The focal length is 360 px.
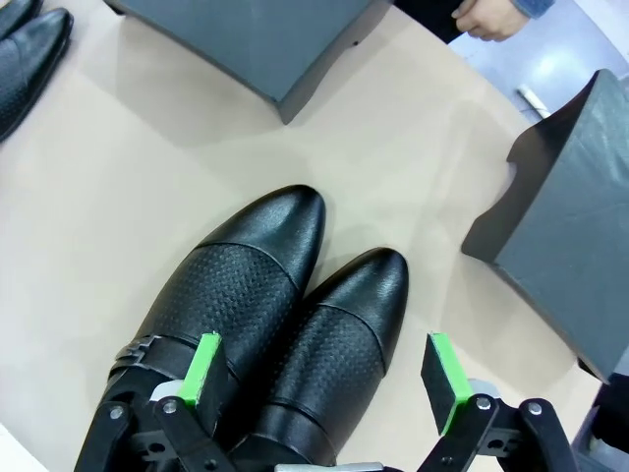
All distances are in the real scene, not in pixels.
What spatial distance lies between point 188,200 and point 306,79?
0.13 metres

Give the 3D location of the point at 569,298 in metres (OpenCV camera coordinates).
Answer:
(0.216, 0.047, 0.245)

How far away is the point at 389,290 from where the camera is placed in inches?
9.70

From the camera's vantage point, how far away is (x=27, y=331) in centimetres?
23.1

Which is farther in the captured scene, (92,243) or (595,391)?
(595,391)

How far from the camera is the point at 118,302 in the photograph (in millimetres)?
251

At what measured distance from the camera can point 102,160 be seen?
26.1cm

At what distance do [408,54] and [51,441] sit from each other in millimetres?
511

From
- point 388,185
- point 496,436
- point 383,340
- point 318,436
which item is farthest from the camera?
point 388,185

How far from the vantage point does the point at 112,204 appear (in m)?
0.26

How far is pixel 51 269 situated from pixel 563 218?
0.43 m

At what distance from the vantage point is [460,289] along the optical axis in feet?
0.98

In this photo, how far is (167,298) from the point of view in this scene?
0.708ft

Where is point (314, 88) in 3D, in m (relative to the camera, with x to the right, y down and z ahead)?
(-0.001, -0.132, 0.285)

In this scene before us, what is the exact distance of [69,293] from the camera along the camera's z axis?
0.799ft

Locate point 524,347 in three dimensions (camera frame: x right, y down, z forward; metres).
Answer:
(0.209, 0.105, 0.303)

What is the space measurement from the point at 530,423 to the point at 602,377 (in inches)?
11.91

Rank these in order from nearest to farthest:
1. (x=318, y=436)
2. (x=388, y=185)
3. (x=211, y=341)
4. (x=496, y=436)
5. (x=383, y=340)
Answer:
(x=496, y=436) → (x=211, y=341) → (x=318, y=436) → (x=383, y=340) → (x=388, y=185)

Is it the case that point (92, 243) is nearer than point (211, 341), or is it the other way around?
point (211, 341)

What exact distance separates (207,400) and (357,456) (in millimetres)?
217

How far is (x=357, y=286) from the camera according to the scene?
243 millimetres

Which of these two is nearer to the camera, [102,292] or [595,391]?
[102,292]

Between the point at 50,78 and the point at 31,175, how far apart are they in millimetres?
106
